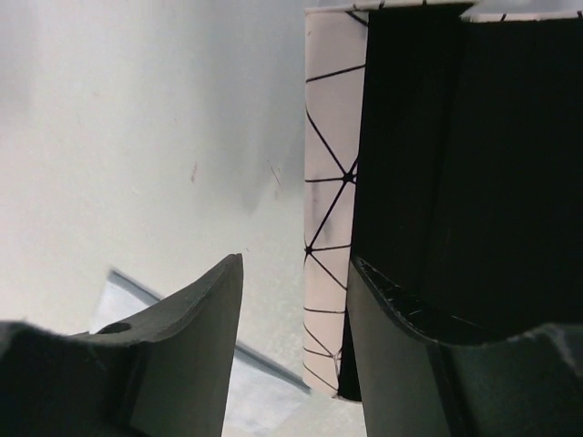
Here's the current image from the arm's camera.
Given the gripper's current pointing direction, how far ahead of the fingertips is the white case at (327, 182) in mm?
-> 8 mm
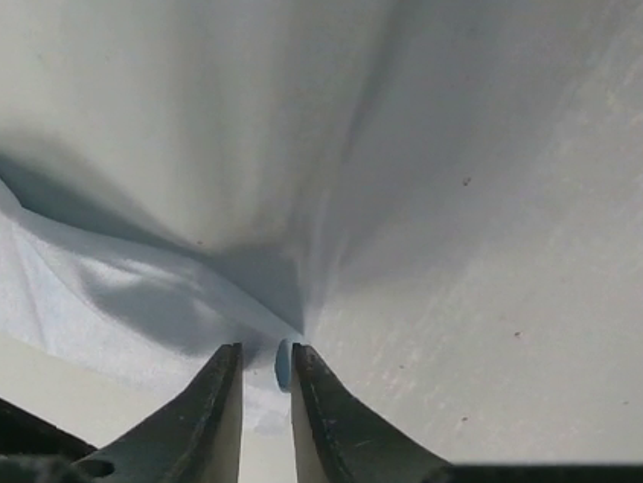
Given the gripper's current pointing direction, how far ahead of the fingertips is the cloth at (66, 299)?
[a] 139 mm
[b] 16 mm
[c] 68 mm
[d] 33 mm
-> d
